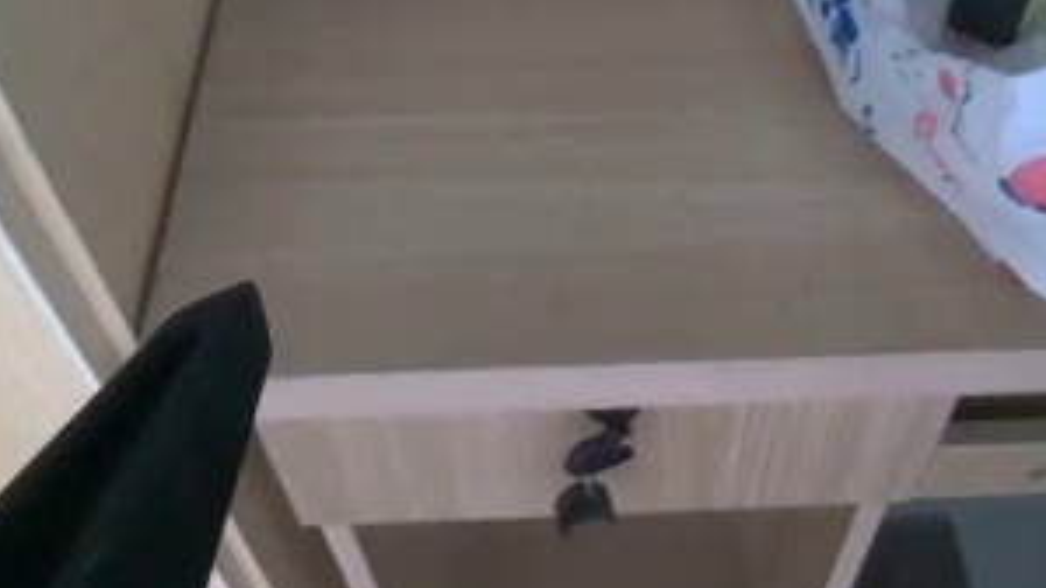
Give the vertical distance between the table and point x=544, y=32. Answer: 0.0 centimeters.
